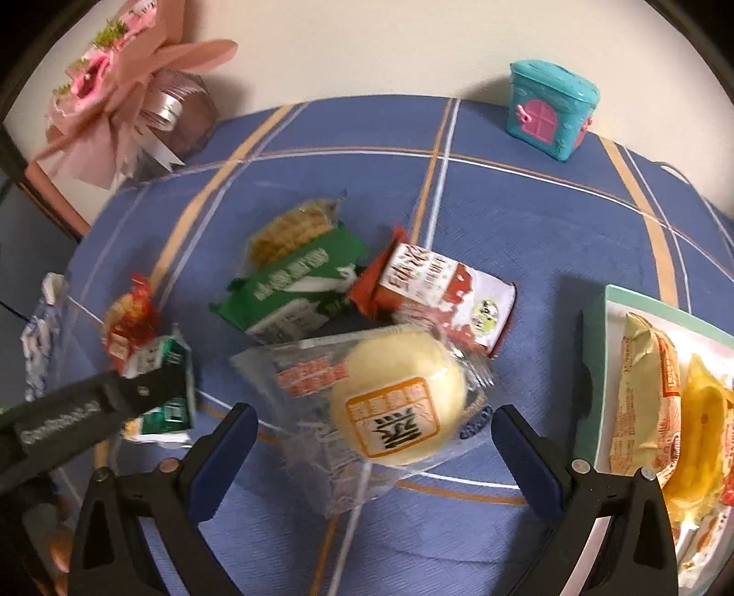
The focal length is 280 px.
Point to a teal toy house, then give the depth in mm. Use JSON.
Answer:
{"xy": [551, 110], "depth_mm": 154}

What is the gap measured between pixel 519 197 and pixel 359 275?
0.459 ft

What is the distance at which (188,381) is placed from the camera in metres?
0.139

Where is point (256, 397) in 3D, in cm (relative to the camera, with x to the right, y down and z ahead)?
(-6.5, 4.3, 14.9)

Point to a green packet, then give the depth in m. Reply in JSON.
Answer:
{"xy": [294, 284], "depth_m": 0.126}

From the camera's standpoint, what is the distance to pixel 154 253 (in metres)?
0.221

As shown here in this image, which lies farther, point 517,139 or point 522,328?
point 517,139

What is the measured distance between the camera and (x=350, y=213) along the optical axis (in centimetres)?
18.8

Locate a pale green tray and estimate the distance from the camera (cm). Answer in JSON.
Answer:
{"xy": [597, 367], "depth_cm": 10.6}

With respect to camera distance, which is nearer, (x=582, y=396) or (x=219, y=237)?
(x=582, y=396)

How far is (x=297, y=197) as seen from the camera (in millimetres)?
205

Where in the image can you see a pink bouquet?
[119, 92]

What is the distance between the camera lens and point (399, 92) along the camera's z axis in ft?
0.881

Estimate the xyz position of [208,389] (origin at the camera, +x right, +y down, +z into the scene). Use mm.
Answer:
(-103, 43, 155)

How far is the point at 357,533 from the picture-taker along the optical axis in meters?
0.113

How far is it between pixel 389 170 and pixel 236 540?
0.916ft

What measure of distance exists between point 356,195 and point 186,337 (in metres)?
0.163

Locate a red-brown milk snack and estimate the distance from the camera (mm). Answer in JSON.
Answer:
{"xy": [436, 294], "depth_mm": 132}

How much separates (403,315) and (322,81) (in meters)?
0.358

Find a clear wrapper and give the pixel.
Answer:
(399, 404)

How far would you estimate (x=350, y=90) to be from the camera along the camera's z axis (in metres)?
0.277

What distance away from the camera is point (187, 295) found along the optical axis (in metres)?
0.188
